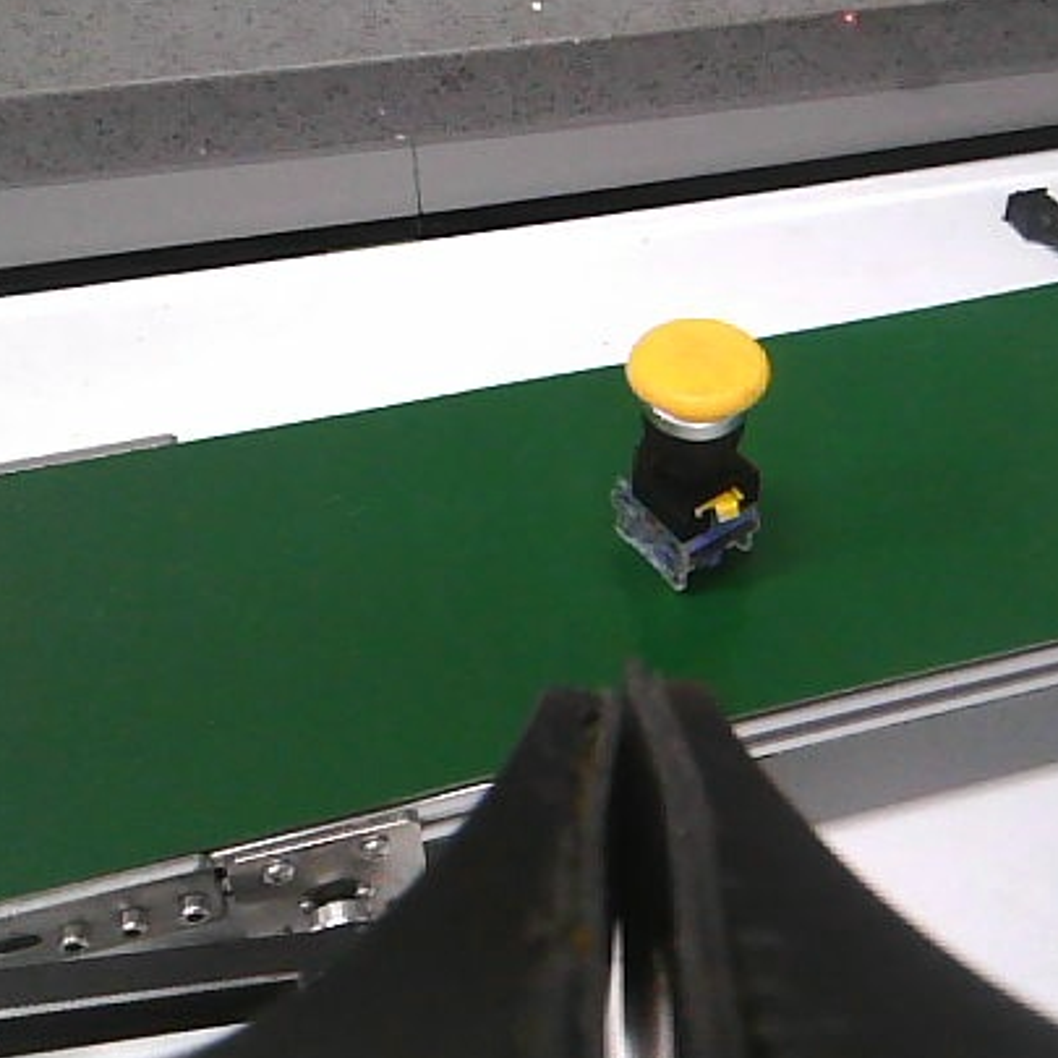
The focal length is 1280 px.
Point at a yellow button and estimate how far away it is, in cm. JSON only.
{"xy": [696, 369], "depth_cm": 33.8}
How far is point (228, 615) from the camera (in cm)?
37.6
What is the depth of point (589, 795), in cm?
9.1
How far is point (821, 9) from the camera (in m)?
0.582
